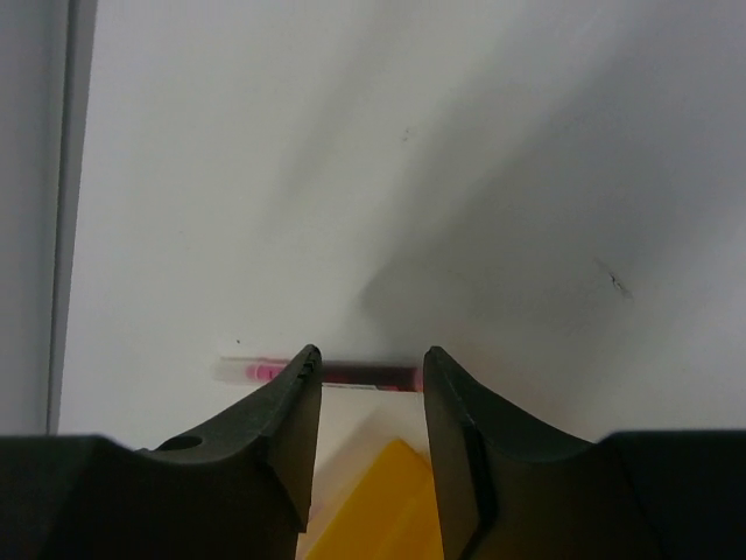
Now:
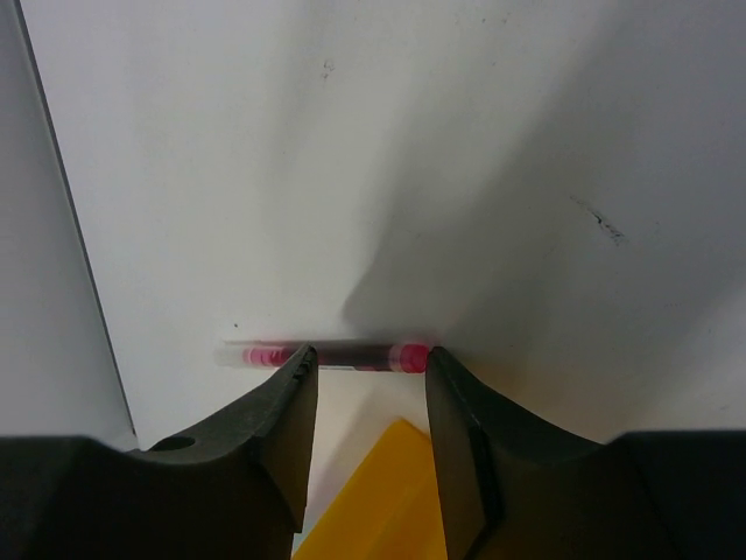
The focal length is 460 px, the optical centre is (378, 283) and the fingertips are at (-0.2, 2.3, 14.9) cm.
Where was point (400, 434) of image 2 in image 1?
[399, 451]
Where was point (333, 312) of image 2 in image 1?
[341, 334]
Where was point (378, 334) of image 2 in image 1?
[381, 356]
